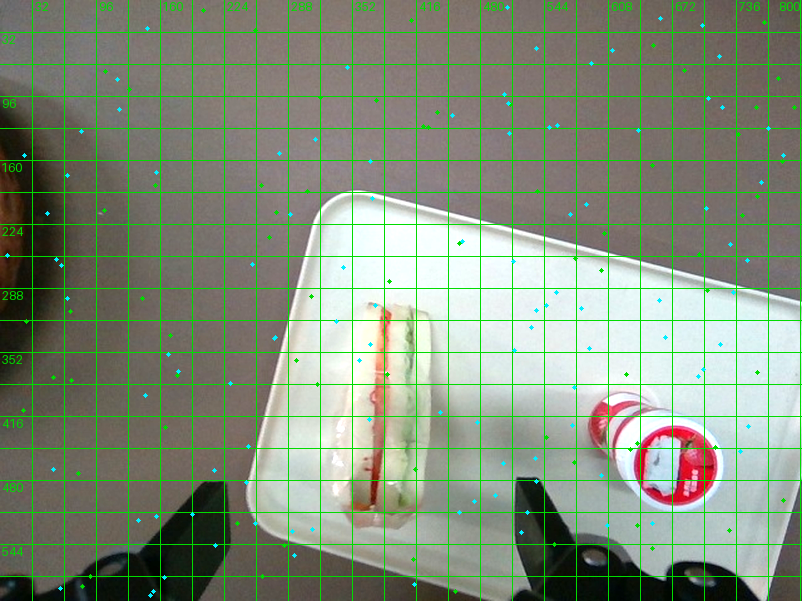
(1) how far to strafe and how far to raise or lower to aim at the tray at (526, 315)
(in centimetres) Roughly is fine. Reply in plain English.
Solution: Jog 10 cm right and 2 cm up.
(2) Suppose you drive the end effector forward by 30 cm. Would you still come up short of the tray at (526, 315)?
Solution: no
